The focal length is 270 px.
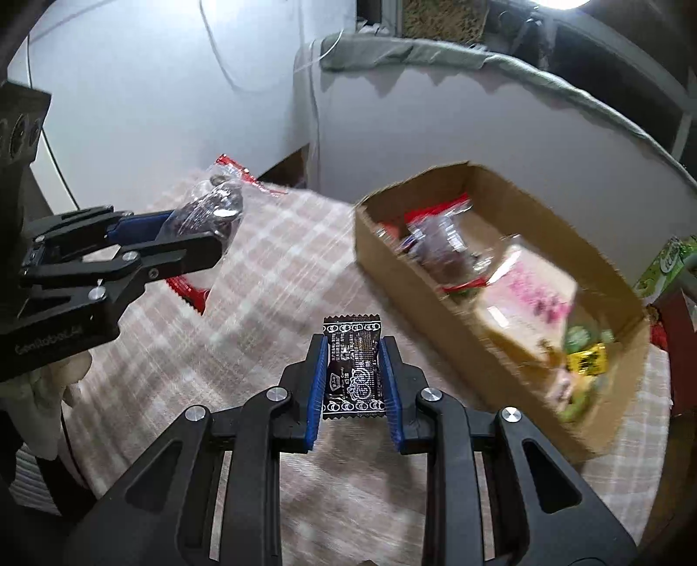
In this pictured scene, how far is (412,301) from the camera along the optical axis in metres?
0.185

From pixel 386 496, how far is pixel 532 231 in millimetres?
267

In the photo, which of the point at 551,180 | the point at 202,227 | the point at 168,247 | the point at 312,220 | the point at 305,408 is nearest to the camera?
the point at 305,408

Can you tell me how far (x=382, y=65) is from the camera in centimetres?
47.6

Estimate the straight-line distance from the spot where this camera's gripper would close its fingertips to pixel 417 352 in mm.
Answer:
82

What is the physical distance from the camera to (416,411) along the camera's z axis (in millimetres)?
74

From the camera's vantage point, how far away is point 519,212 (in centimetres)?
23.4

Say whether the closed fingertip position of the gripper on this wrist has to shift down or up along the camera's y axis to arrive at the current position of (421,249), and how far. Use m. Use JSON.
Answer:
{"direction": "up", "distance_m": 0.055}

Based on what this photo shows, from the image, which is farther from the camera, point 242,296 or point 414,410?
point 242,296

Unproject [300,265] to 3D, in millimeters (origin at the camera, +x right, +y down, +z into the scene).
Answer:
(-46, -9, 248)

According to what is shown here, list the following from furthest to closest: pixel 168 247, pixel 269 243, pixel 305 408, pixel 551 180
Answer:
pixel 551 180
pixel 269 243
pixel 168 247
pixel 305 408

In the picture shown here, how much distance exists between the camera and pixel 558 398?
0.146 meters

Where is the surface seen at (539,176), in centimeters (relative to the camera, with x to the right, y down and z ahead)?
(43.7, -22.7, 47.3)

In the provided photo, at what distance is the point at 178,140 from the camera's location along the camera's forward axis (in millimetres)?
367

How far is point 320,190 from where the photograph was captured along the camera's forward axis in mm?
855

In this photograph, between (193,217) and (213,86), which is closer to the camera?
(193,217)

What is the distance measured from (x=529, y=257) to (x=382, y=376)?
175 mm

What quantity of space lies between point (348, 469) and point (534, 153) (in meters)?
0.646

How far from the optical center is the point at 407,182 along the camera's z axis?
226mm

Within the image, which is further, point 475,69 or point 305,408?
point 475,69

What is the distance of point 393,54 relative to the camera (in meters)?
0.433

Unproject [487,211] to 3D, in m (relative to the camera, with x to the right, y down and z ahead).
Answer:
(0.155, -0.071, 0.268)

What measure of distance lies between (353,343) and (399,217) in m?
0.155

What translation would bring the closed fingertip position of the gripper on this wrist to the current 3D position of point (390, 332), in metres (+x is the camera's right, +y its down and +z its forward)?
(0.030, 0.008, 0.073)

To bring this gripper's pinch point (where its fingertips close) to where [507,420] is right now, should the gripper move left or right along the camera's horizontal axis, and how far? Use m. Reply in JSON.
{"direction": "right", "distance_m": 0.045}

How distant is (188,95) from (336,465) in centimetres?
56.1

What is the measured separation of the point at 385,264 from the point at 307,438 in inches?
5.61
